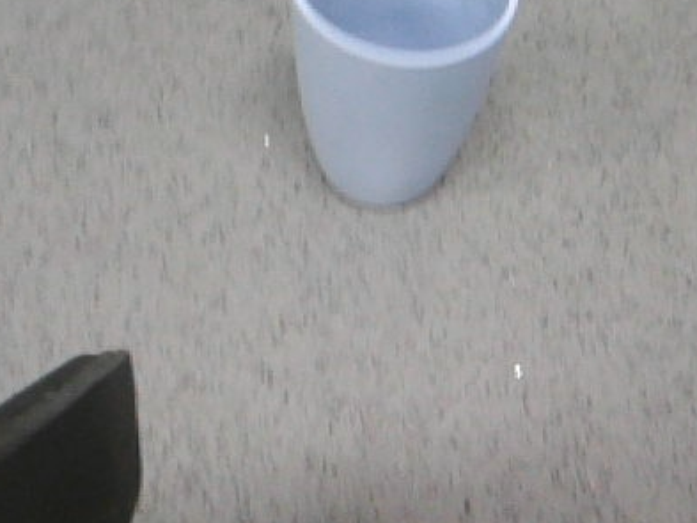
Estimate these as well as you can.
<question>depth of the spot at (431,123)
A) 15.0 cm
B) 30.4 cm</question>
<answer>B) 30.4 cm</answer>
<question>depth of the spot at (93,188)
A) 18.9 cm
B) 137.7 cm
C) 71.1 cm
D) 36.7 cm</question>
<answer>D) 36.7 cm</answer>
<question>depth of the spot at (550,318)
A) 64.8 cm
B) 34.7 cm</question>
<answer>B) 34.7 cm</answer>
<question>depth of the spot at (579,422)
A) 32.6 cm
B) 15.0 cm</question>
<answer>A) 32.6 cm</answer>
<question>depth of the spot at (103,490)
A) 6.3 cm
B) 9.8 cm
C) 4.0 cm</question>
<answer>B) 9.8 cm</answer>
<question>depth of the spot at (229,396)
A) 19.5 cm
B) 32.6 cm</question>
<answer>B) 32.6 cm</answer>
